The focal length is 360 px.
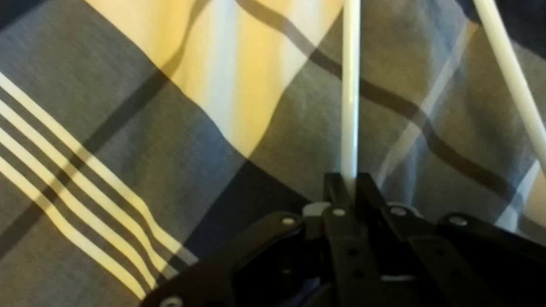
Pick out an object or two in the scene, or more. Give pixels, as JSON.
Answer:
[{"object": "thin white triangular hanger", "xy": [351, 80]}]

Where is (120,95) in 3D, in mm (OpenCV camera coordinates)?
(-85, -32, 202)

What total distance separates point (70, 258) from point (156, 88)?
0.330ft

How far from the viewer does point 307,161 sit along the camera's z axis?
8.03 inches

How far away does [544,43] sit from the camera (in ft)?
0.712

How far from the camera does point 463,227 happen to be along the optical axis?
114mm

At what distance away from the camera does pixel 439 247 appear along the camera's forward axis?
0.098 metres

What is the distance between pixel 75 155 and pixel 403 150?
183 mm

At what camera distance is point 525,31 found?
21.9 centimetres

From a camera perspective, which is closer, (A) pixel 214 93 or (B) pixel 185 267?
(B) pixel 185 267

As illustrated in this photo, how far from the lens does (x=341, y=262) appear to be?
0.092m

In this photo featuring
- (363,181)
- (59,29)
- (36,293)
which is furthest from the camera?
(59,29)

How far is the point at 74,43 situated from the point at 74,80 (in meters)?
0.022

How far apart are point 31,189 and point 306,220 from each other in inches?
5.93

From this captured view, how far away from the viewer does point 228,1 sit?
215mm

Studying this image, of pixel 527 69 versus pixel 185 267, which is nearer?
pixel 185 267

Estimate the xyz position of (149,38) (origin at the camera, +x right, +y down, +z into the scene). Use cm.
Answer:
(-7.1, -6.7, 21.0)

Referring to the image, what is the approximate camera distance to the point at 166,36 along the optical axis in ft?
0.692
